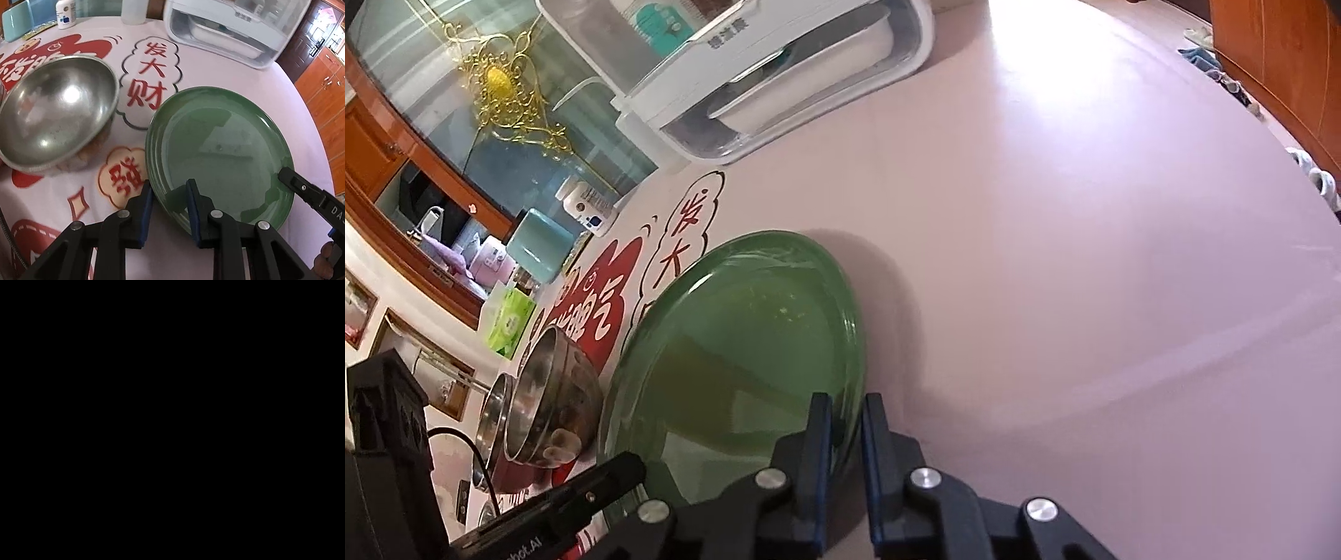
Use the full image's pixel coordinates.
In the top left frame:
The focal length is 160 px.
Of the green plate seen at column 221, row 150 and the steel bowl seen at column 56, row 115, which has the smaller depth?
1. the green plate
2. the steel bowl
2
distance from camera to the pink printed tablecloth seen at column 219, row 74?
1. 0.172 m
2. 0.481 m
3. 0.342 m
4. 0.242 m
4
Quick one: depth of the surface at column 218, row 128?
1. 0.347 m
2. 0.172 m
3. 0.244 m
2
depth from camera for the white plastic storage box seen at column 232, row 20
1. 0.095 m
2. 0.193 m
3. 0.392 m
2
Please determine whether the surface at column 190, row 236 is closer to the camera than the surface at column 133, row 95.
1. No
2. Yes
2
